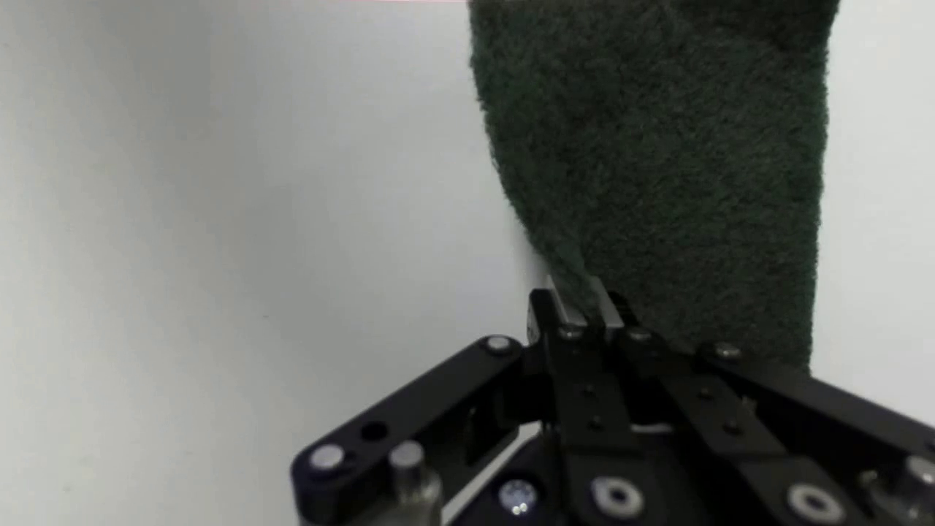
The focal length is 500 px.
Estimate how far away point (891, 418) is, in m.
0.095
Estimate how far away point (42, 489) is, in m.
0.223
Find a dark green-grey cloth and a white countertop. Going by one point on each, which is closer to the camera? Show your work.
Dark green-grey cloth: at (679, 175), depth: about 15.6 cm
White countertop: at (255, 219), depth: about 18.0 cm
Depths: 15.6 < 18.0
Answer: dark green-grey cloth
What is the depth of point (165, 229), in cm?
18.3
